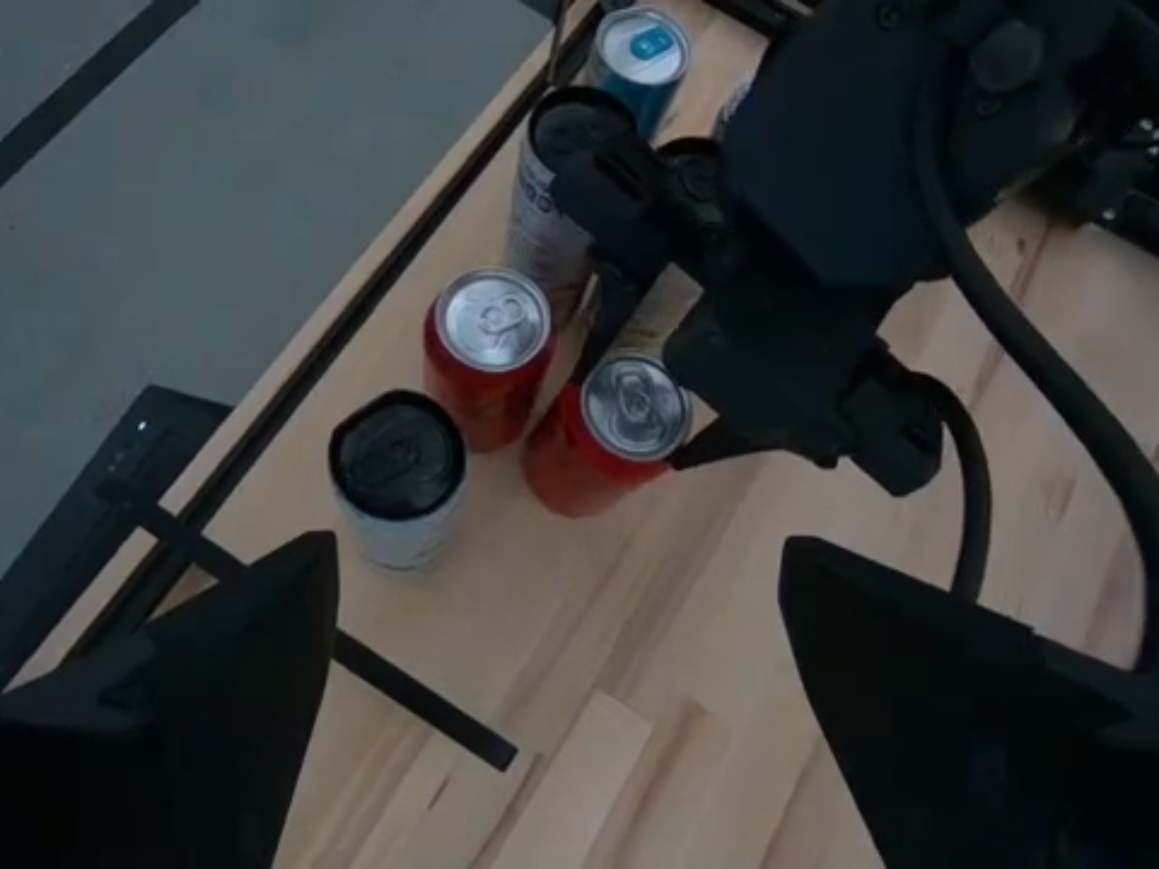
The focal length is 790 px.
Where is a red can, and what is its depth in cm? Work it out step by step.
Location: (486, 324)
Opposite edges: (428, 359), (549, 359)
Size in pixels = 549 - 428 = 121 px
Physical size ≈ 5.8 cm
Depth = focal length * physical size / size in pixels = 790 * 5.8 / 121 = 37.9 cm
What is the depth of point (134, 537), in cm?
47.5
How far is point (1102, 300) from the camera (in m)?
0.614
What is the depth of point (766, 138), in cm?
19.4
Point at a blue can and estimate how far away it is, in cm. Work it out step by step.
Location: (641, 51)
Opposite edges: (595, 45), (677, 86)
Size in pixels = sqrt((677 - 595)^2 + (86 - 45)^2) = 92 px
Physical size ≈ 4.9 cm
Depth = focal length * physical size / size in pixels = 790 * 4.9 / 92 = 42.1 cm
